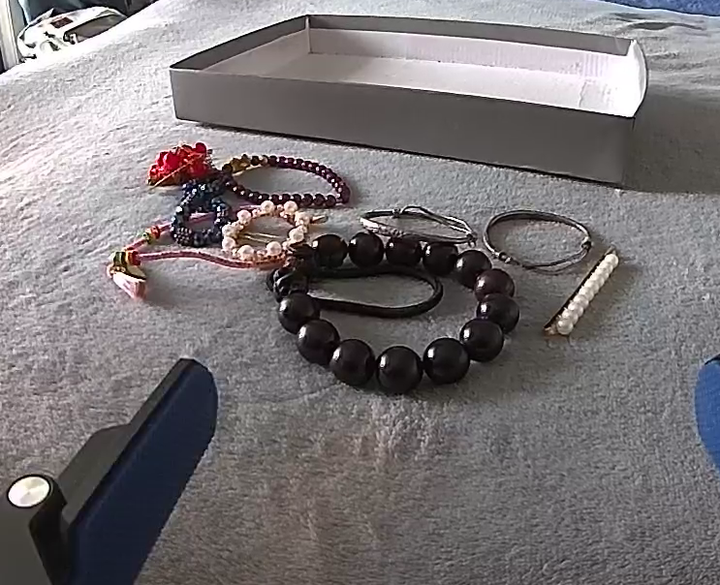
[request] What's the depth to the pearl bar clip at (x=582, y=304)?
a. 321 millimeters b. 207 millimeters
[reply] b. 207 millimeters
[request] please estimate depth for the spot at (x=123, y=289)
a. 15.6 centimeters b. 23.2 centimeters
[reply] b. 23.2 centimeters
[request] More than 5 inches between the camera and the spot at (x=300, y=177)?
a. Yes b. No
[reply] a. Yes
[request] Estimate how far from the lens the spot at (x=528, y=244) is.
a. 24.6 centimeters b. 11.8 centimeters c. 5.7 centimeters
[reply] a. 24.6 centimeters
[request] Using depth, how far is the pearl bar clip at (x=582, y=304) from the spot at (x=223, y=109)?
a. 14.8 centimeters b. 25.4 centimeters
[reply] b. 25.4 centimeters
